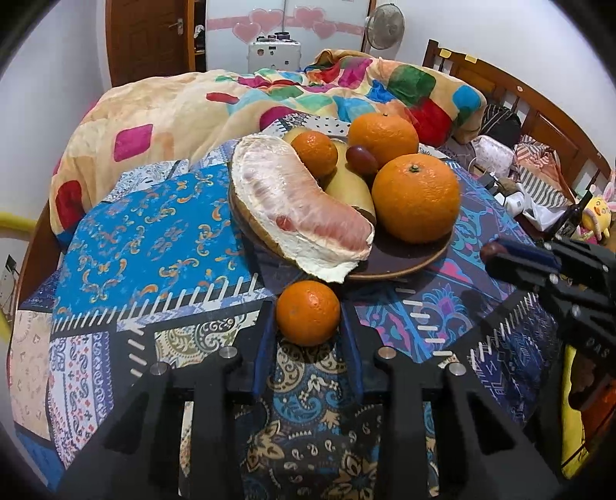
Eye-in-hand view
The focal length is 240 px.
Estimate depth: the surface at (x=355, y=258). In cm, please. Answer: 12.8cm
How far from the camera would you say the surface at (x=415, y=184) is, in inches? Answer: 5.2in
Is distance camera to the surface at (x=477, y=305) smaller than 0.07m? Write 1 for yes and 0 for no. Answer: 0
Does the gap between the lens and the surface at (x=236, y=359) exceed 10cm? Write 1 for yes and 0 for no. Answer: 0
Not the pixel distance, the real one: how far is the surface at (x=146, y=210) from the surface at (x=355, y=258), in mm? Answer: 187mm
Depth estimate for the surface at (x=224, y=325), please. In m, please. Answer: 0.128m
